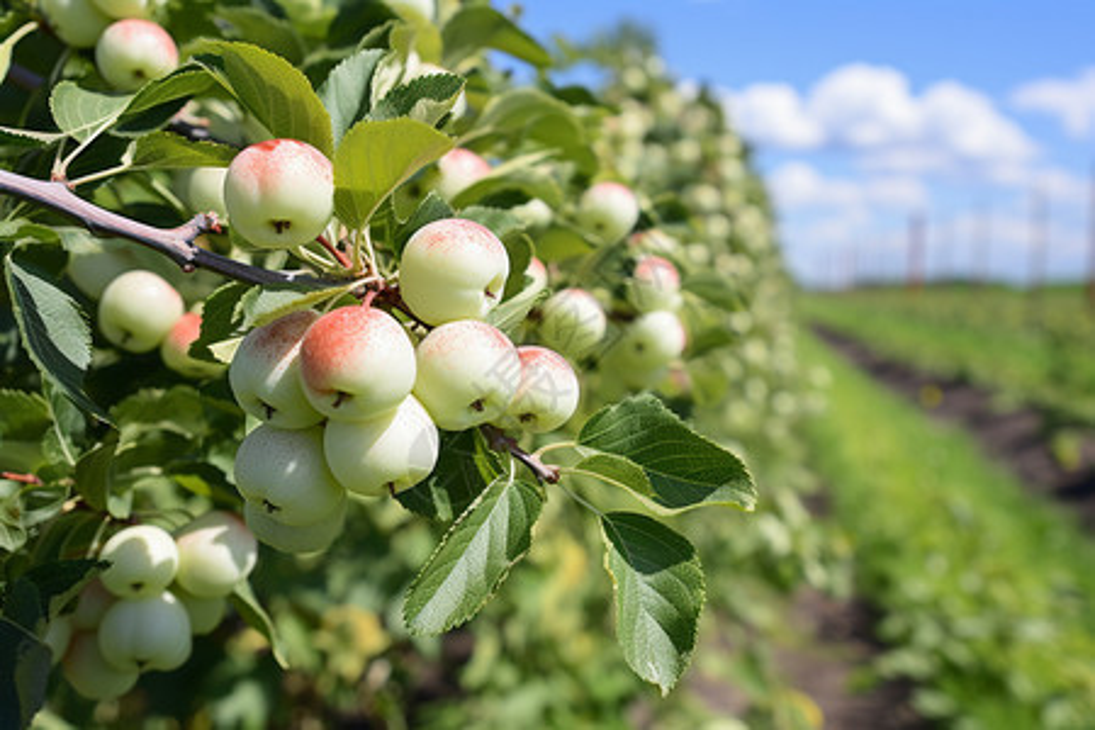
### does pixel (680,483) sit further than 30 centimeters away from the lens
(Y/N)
Y.

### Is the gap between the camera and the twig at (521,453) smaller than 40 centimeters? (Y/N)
N.

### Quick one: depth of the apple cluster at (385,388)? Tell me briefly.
Somewhere near 51.3 centimeters.

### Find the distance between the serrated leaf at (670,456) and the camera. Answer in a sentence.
I'd estimate 57.1 centimeters.

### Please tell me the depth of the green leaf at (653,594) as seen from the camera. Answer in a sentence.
That's 56.4 centimeters.

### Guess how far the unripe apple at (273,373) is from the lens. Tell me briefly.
52.7 centimeters, roughly.

